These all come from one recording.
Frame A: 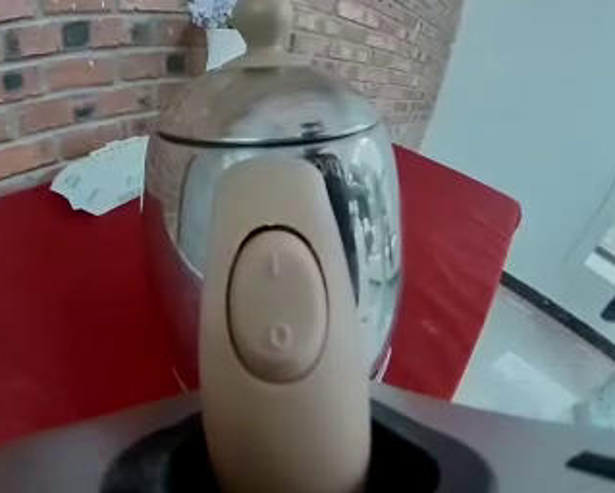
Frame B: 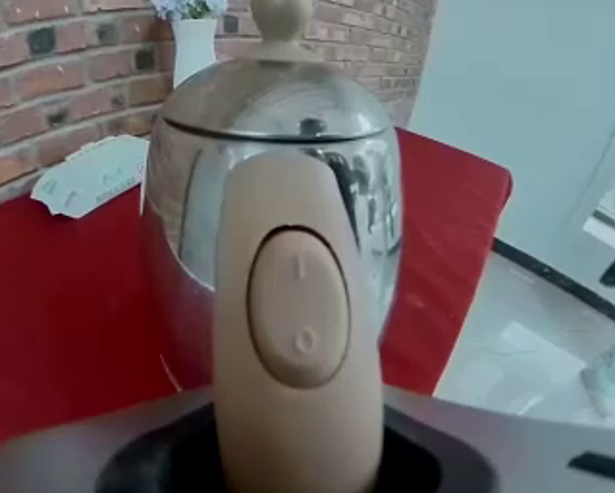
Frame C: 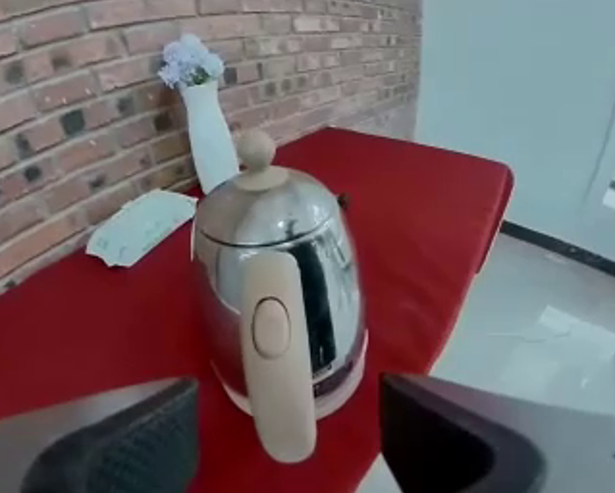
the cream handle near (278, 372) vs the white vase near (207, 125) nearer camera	the cream handle
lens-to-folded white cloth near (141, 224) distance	464 millimetres
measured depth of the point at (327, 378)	225 millimetres
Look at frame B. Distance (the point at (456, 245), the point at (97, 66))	637 millimetres
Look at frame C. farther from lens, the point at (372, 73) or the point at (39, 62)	the point at (372, 73)
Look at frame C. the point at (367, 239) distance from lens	478 millimetres
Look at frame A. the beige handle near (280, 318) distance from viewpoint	66 millimetres
